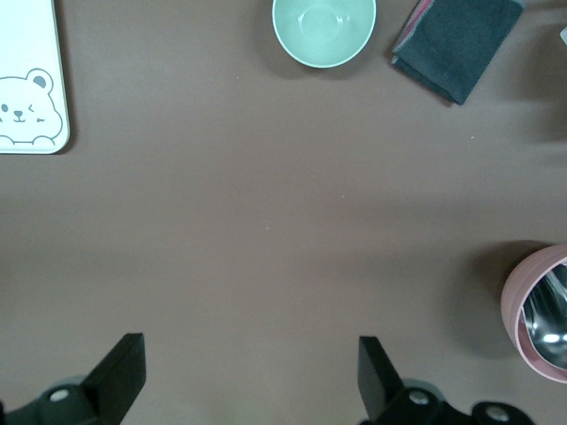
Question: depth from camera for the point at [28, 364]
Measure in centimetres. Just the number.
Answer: 58.0

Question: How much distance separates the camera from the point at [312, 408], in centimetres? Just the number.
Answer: 60.8

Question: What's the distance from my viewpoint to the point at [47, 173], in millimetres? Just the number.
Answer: 509

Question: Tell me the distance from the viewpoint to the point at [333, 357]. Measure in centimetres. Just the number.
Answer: 58.5

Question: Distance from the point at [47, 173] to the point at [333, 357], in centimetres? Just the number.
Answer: 51.2

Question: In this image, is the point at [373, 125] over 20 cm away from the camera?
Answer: Yes.

